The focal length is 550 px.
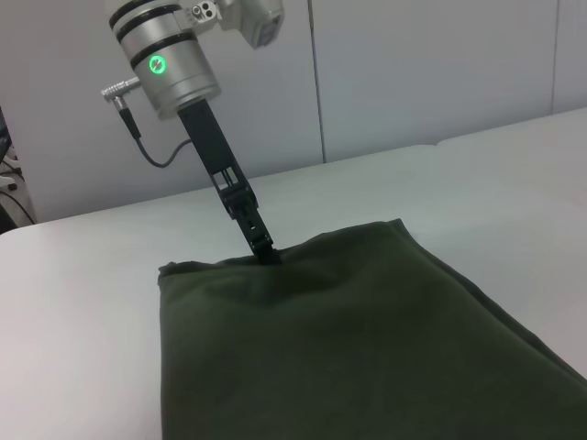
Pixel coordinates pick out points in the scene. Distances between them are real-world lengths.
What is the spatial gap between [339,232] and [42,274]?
11.75 inches

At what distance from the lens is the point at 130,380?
1.252 feet

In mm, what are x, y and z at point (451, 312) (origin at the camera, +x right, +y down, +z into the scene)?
(109, 64, 397)

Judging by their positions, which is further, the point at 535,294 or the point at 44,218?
the point at 44,218

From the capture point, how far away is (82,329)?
1.481 feet

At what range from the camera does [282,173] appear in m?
0.780

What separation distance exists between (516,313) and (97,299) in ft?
1.137

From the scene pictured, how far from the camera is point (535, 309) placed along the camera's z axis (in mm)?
397

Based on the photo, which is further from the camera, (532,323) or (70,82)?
(70,82)

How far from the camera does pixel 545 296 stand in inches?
16.18

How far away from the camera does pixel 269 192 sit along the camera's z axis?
71.1 cm

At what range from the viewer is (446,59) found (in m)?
0.820

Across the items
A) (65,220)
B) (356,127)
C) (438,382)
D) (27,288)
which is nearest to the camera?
(438,382)

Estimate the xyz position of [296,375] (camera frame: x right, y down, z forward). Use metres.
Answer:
(-0.001, 0.097, 0.353)

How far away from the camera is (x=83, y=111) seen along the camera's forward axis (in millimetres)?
711

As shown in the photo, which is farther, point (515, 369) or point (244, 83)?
point (244, 83)

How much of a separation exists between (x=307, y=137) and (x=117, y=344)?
45.9 cm

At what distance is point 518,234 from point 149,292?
0.337 m

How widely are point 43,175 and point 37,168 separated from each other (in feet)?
0.039

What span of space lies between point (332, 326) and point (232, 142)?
442 mm

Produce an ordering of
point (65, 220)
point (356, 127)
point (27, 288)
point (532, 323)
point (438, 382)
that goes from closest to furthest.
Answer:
point (438, 382)
point (532, 323)
point (27, 288)
point (65, 220)
point (356, 127)

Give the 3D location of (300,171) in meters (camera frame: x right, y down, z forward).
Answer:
(0.002, -0.071, 0.775)

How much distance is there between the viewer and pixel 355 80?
791mm
